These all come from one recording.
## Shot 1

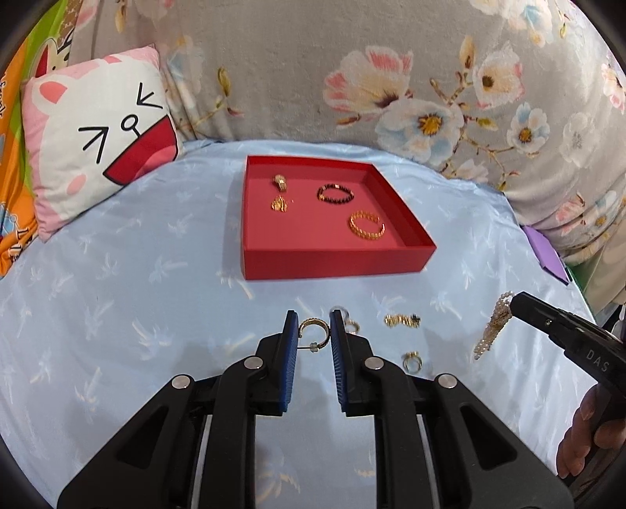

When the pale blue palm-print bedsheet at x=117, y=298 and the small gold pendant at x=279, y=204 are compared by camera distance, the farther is the small gold pendant.
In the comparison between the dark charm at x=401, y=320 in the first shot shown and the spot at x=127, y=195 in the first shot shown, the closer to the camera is the dark charm at x=401, y=320 in the first shot shown.
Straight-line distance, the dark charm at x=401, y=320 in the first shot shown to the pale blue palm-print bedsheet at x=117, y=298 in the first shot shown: 12.7 inches.
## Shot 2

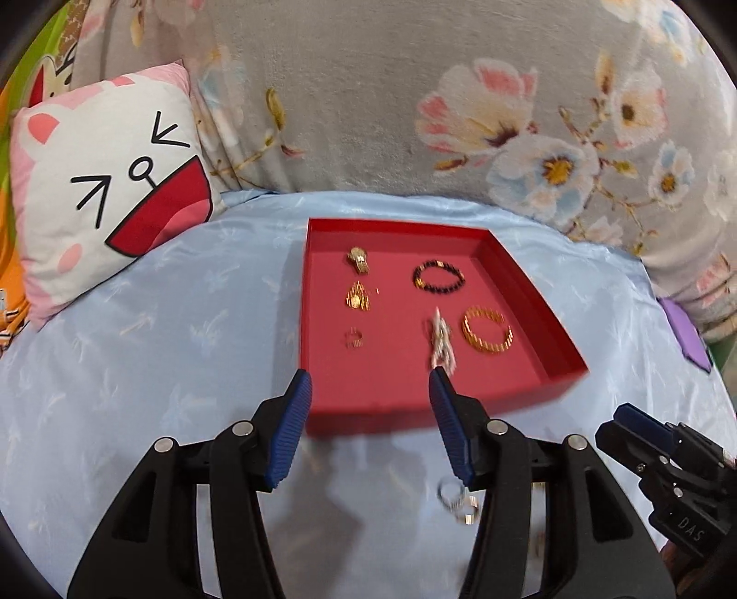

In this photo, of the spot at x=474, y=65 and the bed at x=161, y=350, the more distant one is the spot at x=474, y=65.
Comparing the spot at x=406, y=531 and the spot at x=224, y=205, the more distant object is the spot at x=224, y=205.
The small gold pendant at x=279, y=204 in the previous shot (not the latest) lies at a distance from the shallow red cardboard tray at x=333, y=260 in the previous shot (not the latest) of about 6.2 inches.
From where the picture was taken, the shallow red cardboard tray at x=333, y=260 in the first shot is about 10.3 inches away.
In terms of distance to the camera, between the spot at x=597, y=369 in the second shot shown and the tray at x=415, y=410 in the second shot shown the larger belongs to the spot at x=597, y=369 in the second shot shown.
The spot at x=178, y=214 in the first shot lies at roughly 12.6 inches from the camera.
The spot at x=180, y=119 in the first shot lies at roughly 18.1 inches from the camera.
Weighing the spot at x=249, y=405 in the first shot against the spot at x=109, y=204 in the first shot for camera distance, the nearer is the spot at x=249, y=405 in the first shot.
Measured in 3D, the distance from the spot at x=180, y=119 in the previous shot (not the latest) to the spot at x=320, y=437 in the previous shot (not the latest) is 26.0 inches.
